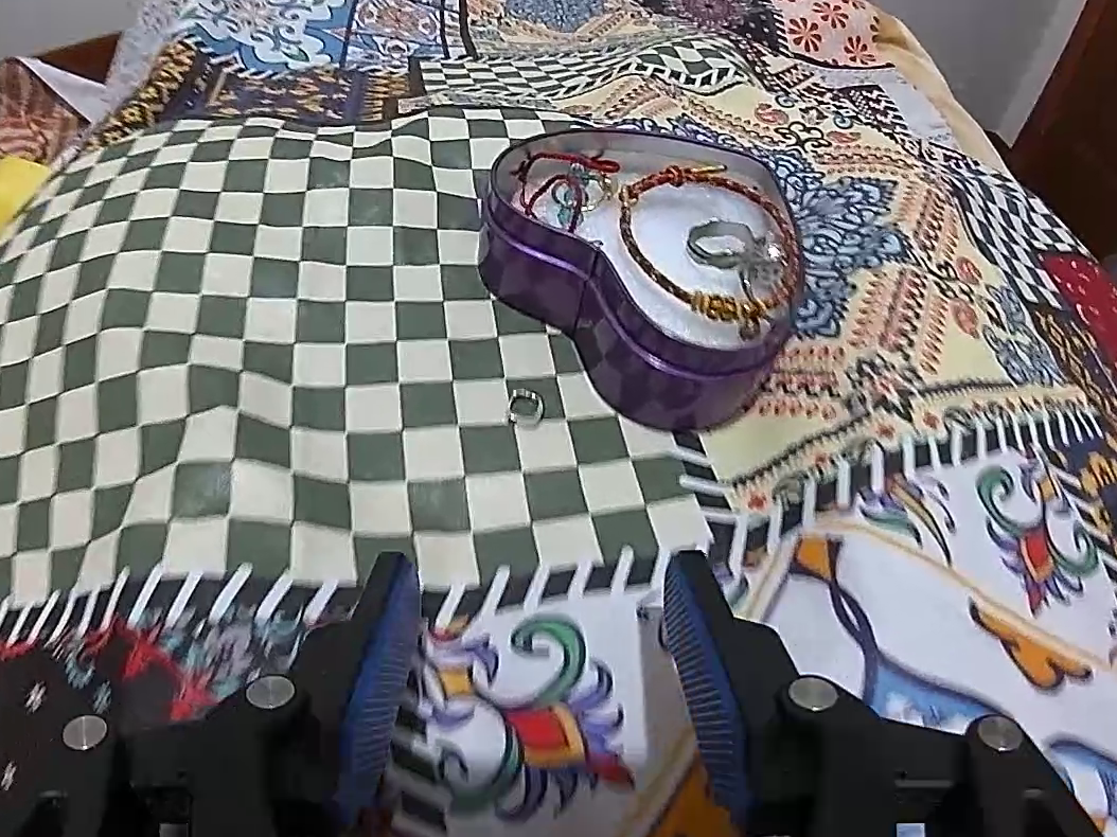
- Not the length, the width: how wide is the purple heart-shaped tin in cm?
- Close to 9.9 cm.
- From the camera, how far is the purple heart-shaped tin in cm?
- Its depth is about 18.1 cm.
